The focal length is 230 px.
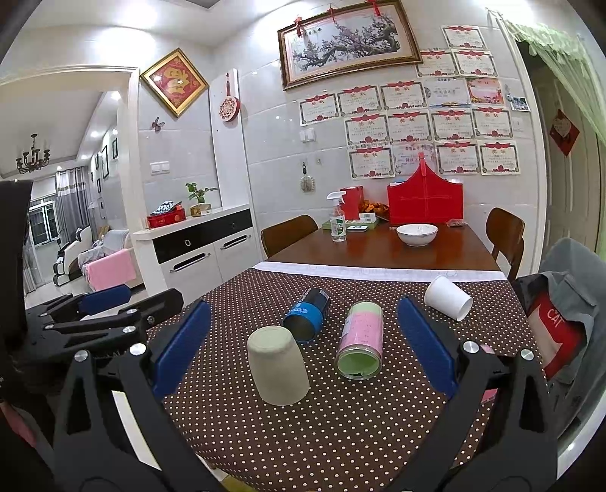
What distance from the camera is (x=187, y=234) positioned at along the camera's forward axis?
1.336 metres

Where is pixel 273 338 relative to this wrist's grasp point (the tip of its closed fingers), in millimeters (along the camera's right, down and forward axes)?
(-41, 97, 145)

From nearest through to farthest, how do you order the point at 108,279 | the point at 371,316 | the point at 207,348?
the point at 371,316 < the point at 207,348 < the point at 108,279

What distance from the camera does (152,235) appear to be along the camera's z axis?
1.122m

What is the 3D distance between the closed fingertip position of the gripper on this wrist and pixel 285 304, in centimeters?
46.0

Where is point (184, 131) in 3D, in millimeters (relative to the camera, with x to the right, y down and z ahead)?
(-986, -839, 1605)

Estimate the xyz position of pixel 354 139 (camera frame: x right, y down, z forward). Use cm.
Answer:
(31.7, -59.4, 136.6)

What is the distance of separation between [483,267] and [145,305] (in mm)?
757

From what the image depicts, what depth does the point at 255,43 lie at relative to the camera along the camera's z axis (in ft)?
4.800

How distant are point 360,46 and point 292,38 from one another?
1.826 feet

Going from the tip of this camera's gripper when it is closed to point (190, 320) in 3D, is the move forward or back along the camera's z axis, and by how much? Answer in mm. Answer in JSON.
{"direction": "back", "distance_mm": 38}

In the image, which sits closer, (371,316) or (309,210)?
(371,316)

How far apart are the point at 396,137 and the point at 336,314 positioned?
117.4cm

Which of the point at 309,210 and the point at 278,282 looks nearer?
the point at 278,282

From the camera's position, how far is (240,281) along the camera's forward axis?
2.392ft

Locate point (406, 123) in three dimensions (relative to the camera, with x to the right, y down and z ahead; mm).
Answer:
(610, -657, 1188)

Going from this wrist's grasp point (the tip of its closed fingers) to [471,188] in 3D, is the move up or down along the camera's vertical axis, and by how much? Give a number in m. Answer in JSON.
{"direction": "up", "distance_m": 0.305}

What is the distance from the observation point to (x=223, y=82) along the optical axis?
1.663 meters

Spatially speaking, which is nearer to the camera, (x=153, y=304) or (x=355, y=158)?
(x=153, y=304)

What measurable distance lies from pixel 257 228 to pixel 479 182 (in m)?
1.677

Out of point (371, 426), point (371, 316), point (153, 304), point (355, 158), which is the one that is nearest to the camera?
point (153, 304)

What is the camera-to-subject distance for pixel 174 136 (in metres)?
1.532

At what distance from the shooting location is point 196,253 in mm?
1391

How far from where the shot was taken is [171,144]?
4.973 feet

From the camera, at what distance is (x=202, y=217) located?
143.4cm

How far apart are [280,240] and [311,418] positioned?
94.3 cm

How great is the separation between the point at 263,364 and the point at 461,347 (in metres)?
0.249
